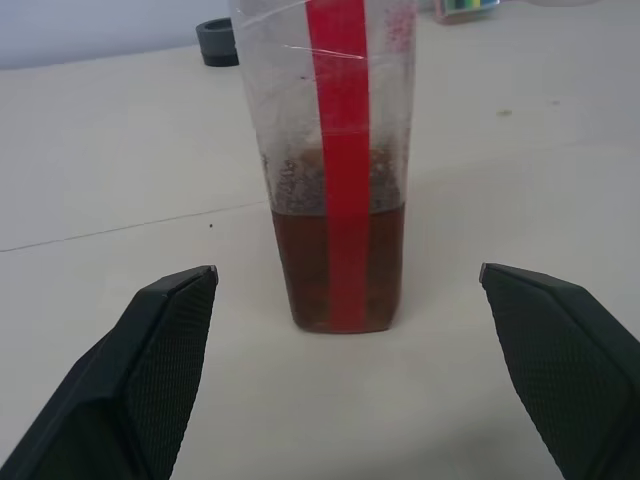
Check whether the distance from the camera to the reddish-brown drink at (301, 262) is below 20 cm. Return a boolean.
True
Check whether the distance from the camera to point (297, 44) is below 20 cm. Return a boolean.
True
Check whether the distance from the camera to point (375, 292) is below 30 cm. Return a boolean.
True
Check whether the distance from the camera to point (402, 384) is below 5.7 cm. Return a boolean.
False
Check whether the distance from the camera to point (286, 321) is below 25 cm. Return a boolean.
True
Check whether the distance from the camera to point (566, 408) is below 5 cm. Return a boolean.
False
